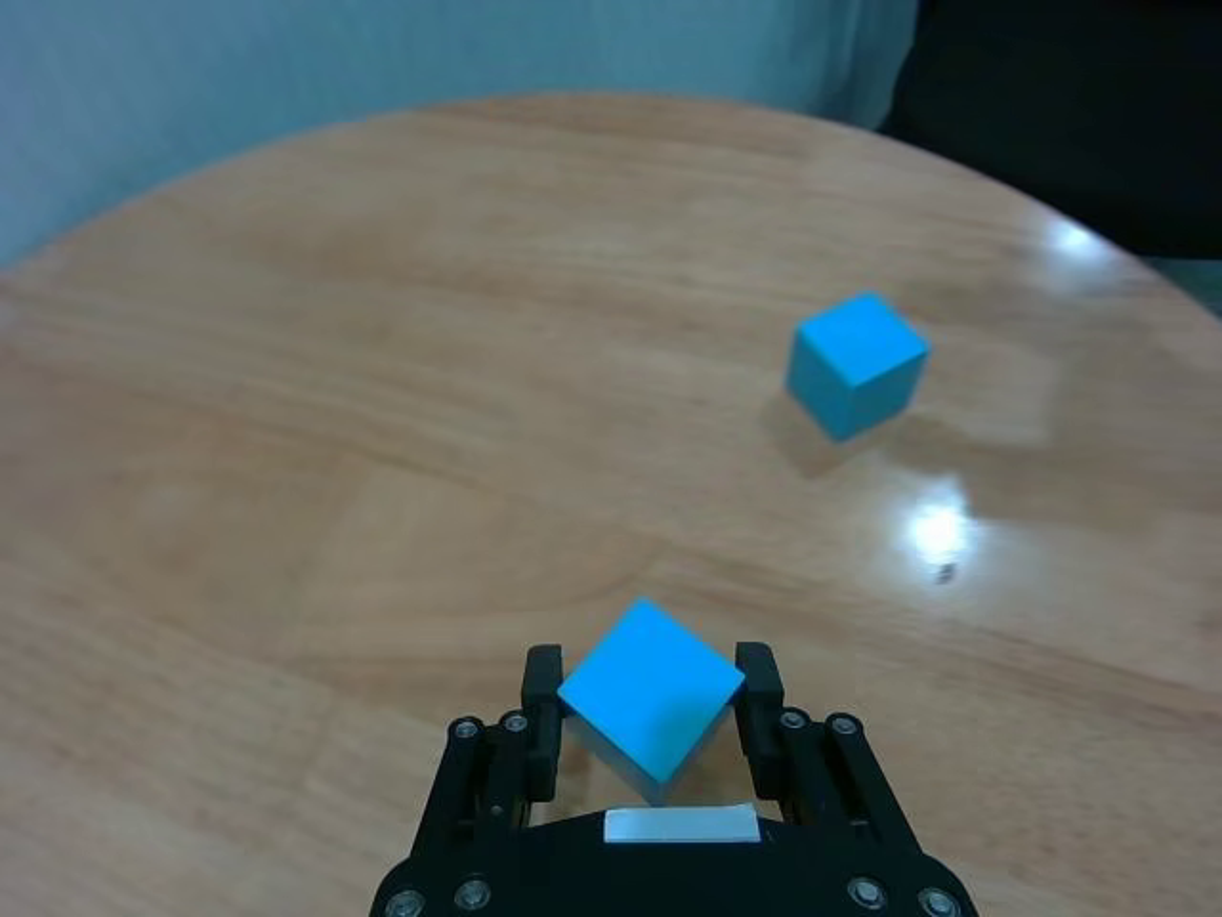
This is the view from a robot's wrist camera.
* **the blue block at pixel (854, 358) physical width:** 41 millimeters
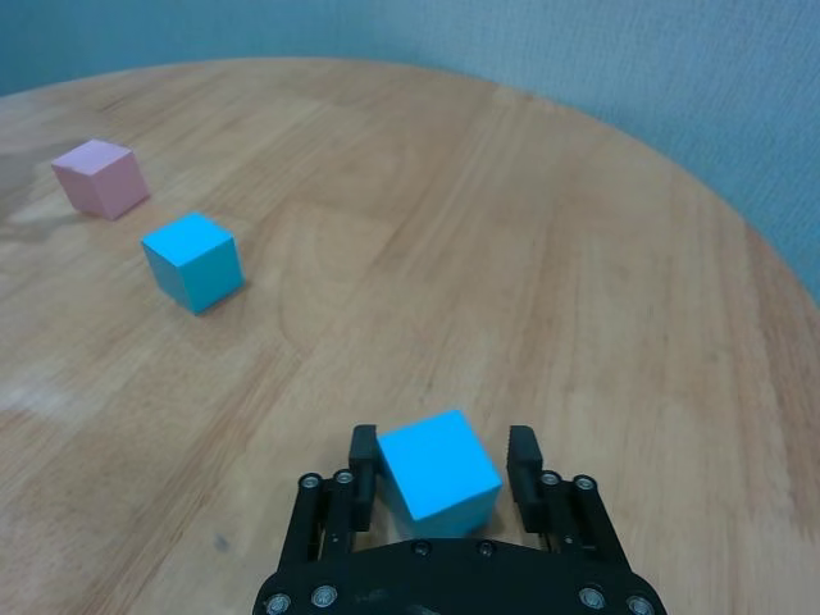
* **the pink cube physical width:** 43 millimeters
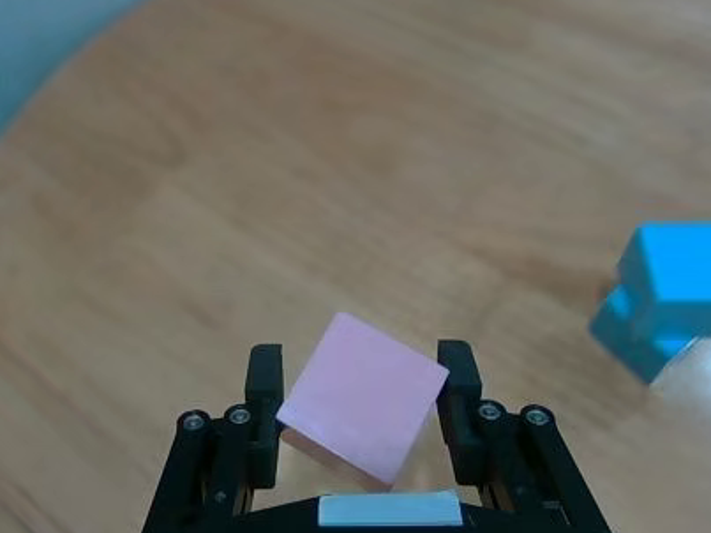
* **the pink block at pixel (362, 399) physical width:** 29 millimeters
